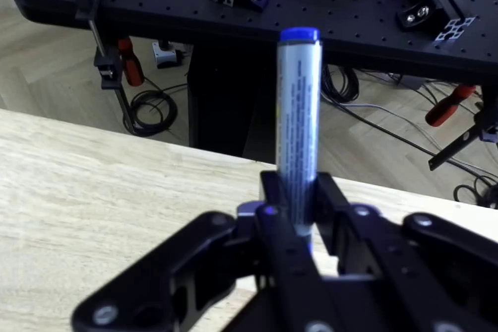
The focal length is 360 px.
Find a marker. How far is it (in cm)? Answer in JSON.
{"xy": [299, 53], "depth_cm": 14.5}
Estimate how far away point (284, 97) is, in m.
0.153
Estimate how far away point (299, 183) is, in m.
0.159
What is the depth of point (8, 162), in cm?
38.1
